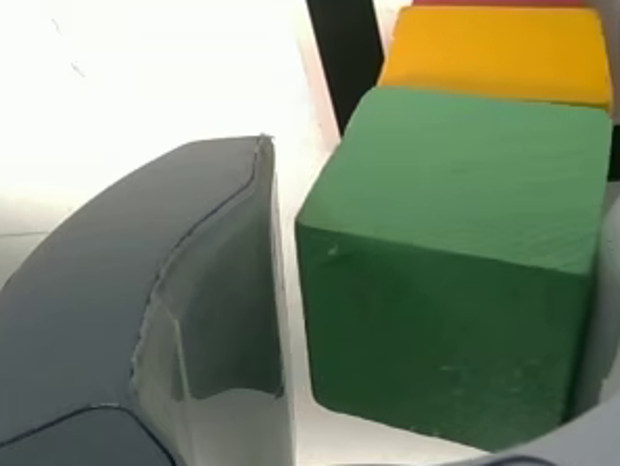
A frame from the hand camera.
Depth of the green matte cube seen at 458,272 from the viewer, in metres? 0.105 m.
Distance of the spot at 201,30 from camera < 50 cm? Yep.
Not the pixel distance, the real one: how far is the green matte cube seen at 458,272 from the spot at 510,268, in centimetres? 0.7 cm.
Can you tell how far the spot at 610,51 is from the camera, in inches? 8.4 in.
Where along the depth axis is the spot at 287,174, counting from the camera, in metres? 0.258 m.
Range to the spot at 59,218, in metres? 0.291 m.
